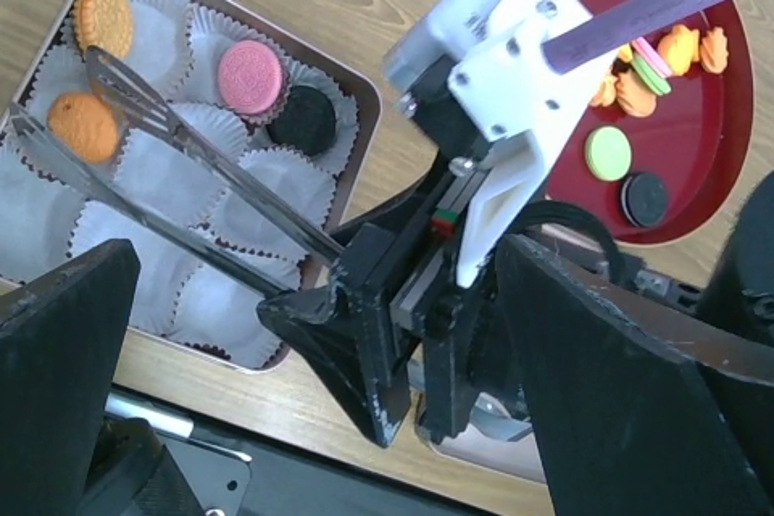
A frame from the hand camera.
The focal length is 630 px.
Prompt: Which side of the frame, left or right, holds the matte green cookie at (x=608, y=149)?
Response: right

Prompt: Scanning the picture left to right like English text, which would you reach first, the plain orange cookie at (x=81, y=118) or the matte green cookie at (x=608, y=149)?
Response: the plain orange cookie

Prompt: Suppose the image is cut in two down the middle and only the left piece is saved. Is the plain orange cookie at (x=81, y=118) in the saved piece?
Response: yes

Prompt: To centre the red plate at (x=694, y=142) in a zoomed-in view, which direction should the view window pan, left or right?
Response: right

